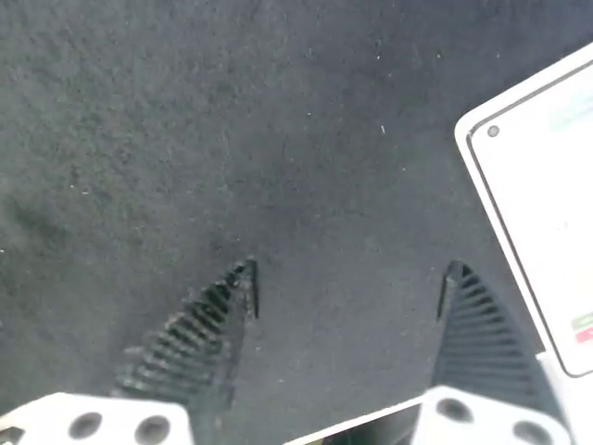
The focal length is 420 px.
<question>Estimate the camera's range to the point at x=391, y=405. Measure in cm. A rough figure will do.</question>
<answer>24 centimetres</answer>
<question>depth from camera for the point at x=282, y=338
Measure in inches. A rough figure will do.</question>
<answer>9 inches</answer>
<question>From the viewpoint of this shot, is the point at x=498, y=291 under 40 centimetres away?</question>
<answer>yep</answer>
